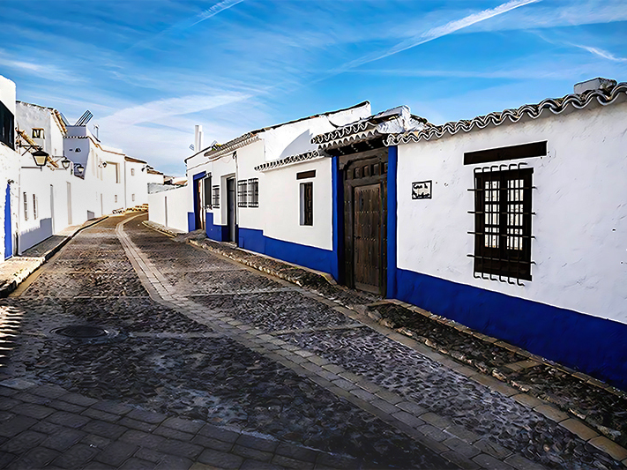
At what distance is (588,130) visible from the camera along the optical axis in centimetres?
481

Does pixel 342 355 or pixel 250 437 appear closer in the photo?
pixel 250 437

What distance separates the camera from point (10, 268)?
10.5 meters

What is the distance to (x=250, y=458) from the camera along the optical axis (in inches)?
128

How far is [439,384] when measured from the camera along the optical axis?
4680 mm

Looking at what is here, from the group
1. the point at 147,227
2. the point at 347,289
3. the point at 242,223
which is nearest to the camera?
the point at 347,289

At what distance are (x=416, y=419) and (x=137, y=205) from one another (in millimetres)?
50395

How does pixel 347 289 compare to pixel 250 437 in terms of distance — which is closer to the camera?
pixel 250 437

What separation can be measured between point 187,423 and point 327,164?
24.5 feet

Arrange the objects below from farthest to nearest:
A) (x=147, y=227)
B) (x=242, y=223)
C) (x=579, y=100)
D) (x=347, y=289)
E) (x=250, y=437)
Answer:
(x=147, y=227), (x=242, y=223), (x=347, y=289), (x=579, y=100), (x=250, y=437)

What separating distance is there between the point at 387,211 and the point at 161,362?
4.68 m

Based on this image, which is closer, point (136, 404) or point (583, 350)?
point (136, 404)

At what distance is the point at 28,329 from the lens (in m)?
6.21

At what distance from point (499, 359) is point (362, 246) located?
4355mm

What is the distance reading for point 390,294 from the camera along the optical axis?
8.28 m

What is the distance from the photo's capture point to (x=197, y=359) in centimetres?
524

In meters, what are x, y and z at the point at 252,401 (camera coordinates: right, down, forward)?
(-0.52, 1.43, 4.16)

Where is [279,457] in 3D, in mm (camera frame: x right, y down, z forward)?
(-227, 1501, 3280)

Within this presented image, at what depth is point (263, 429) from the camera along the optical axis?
3.67 metres

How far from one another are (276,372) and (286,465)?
1.74 meters

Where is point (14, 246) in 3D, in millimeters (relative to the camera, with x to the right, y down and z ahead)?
(-8125, 311, 13086)

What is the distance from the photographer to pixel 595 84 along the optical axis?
5456mm

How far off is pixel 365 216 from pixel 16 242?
10017mm
